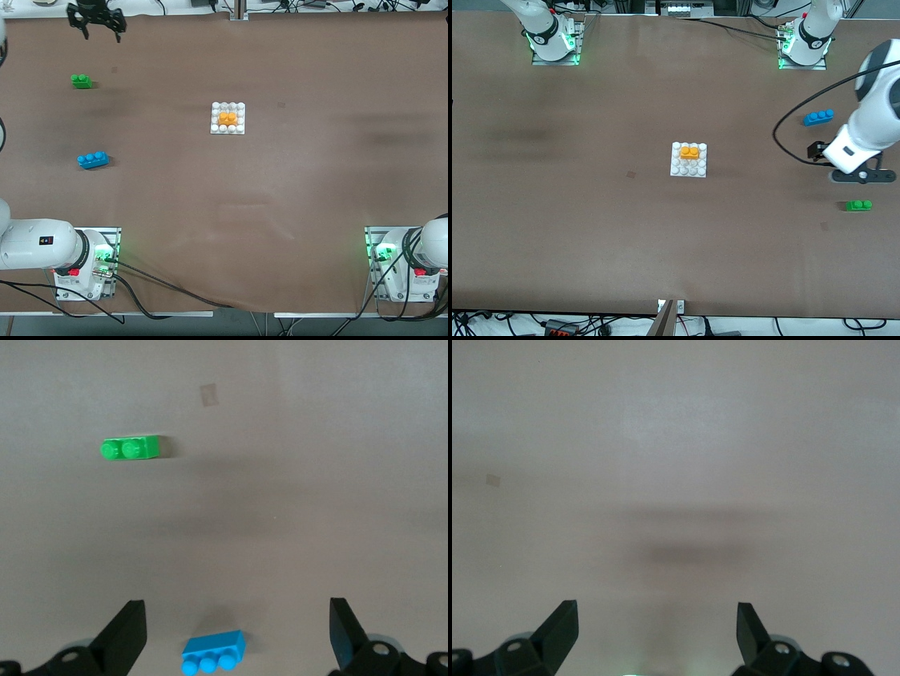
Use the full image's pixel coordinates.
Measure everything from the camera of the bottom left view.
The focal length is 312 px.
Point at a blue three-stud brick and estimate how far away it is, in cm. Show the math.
Pixel: (212, 654)
Opposite edges: (183, 659), (245, 648)
Apparent size = sqrt((245 - 183)**2 + (659 - 648)**2) = 63 px
Physical size ~ 10.0 cm
Depth = focal length * physical size / apparent size = 312 * 10.0 / 63 = 49.5 cm
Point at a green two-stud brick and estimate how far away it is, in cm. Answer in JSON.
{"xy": [130, 448], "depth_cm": 41.9}
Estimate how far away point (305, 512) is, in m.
0.459
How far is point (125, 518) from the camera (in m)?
0.498
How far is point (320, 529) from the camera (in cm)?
46.2
